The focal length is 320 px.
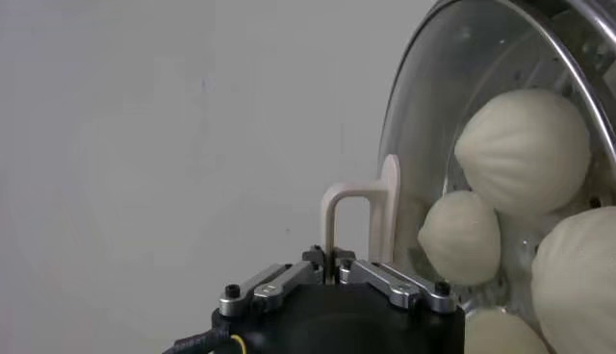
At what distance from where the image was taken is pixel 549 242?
142mm

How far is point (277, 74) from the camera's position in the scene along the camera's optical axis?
0.48 m

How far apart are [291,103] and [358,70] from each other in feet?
0.38

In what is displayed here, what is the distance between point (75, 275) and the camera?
0.51 m

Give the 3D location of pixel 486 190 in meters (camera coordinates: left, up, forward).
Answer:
(-0.111, -0.007, 0.199)

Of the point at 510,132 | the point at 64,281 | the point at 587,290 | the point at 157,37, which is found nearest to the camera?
the point at 587,290

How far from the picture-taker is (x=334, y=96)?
0.49 metres

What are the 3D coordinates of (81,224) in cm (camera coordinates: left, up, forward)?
(37.0, -7.2, 50.3)

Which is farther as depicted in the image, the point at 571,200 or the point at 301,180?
the point at 301,180

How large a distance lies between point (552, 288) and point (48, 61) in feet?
2.14

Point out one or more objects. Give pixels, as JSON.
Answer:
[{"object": "glass", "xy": [452, 87]}]

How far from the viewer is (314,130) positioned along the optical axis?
1.623 feet

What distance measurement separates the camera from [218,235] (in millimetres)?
506

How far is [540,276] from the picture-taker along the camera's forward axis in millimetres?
140

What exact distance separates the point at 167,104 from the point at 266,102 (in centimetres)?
15.2

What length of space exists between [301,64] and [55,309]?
56.4 centimetres

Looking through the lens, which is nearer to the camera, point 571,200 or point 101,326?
point 571,200

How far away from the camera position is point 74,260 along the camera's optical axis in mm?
509
